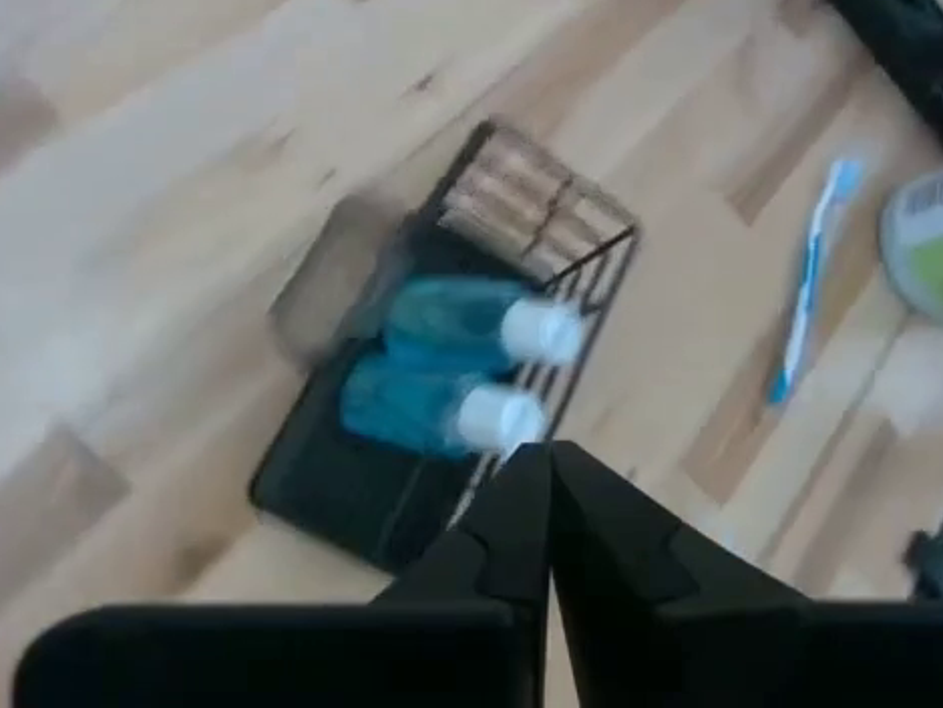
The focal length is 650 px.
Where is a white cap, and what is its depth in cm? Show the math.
Pixel: (499, 423)
Edge pixels: (458, 413), (545, 425)
Size in the image = √((545 - 458)² + (425 - 413)²) = 88 px
Actual size ≈ 3.1 cm
Depth = focal length × actual size / size in the image = 650 × 3.1 / 88 = 22.9 cm
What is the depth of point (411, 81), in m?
0.341
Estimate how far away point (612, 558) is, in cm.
6.8
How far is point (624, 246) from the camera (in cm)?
37.4
